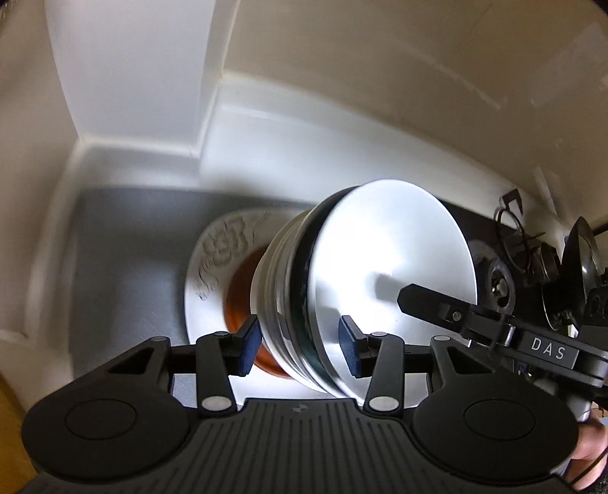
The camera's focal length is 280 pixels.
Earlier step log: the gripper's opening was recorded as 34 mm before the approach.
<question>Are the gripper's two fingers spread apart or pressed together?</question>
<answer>Spread apart</answer>
<question>At what distance from the camera does the orange-centred plate at pixel (213, 266) appear?</question>
<answer>roughly 0.268m</answer>
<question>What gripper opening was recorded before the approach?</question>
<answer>The recorded gripper opening was 34 mm.</answer>
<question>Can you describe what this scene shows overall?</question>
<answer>A black two-fingered gripper is positioned at a group of dishes on a dark grey surface with pale walls around it. A white round dish faces up at the front of the group, and a plate with an embossed floral rim lies beneath. On the right are some dark items and part of a person's hand.</answer>
<question>Report the depth value at the spot at (257, 46).</question>
<answer>roughly 0.284m</answer>
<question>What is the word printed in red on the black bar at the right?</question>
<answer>The lettering is white, reading DAS</answer>
<question>For this photo, is the spot at (542, 184) or the flat grey textured mat at pixel (125, 266) closer to the camera?</question>
<answer>the flat grey textured mat at pixel (125, 266)</answer>
